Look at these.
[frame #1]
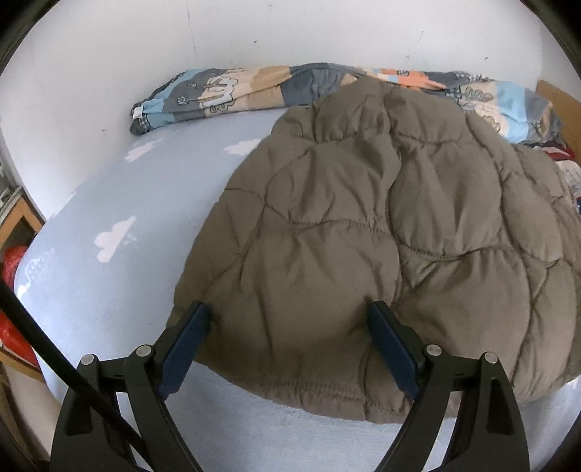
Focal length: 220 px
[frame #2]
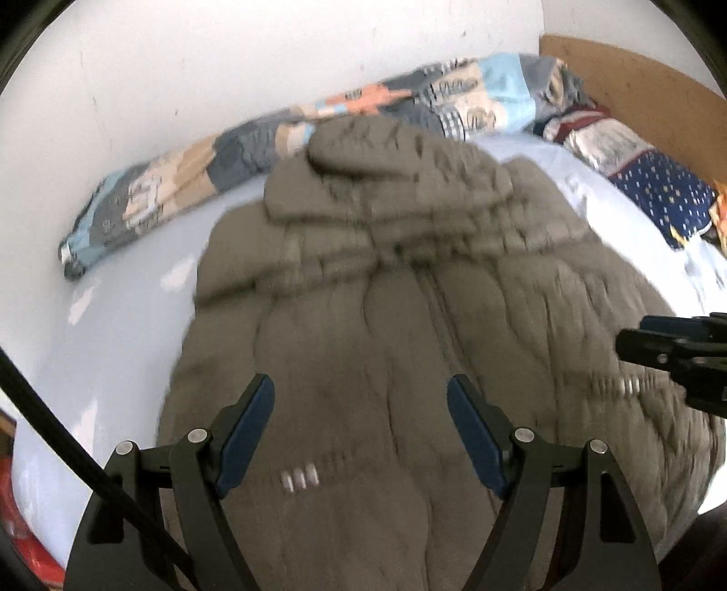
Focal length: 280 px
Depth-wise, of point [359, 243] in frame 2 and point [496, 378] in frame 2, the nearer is point [496, 378] in frame 2.
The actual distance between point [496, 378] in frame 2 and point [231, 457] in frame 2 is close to six inches.
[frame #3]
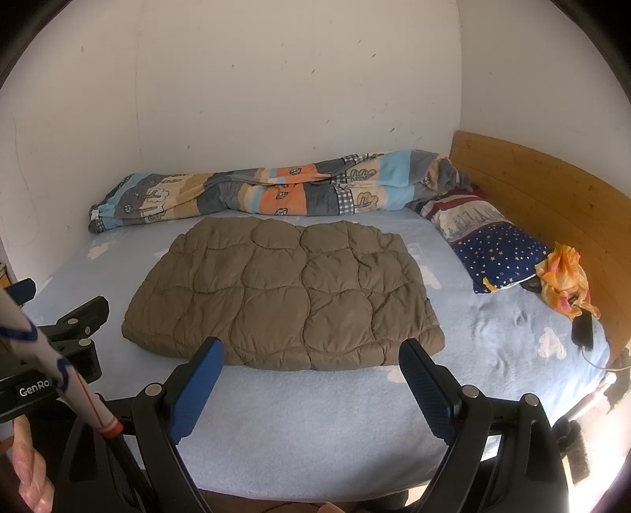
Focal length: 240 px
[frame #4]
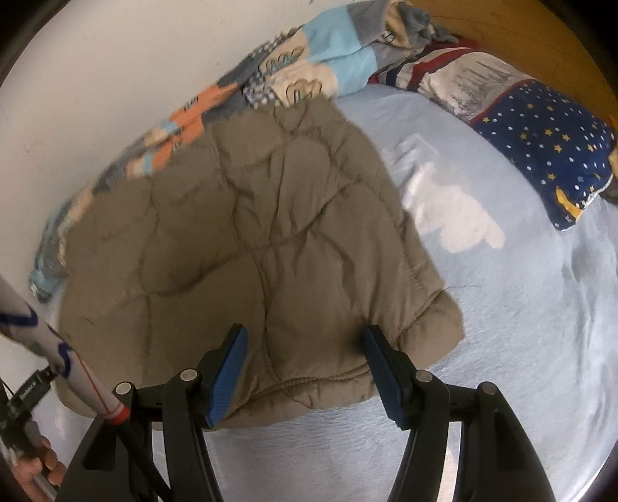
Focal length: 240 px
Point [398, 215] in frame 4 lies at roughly six inches from the camera.
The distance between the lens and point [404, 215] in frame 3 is thirty-six inches.
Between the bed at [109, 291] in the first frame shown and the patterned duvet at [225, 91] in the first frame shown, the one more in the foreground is the bed.
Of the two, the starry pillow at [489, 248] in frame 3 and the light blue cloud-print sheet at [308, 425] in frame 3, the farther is the starry pillow.
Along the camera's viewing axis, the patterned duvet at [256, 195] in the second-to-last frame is thirty-four inches out.
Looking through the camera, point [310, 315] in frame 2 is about nine inches away.
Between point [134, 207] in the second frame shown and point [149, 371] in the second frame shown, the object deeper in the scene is point [134, 207] in the second frame shown.
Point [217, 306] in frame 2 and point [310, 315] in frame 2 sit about four inches from each other.
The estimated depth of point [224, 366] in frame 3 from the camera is fourteen inches.
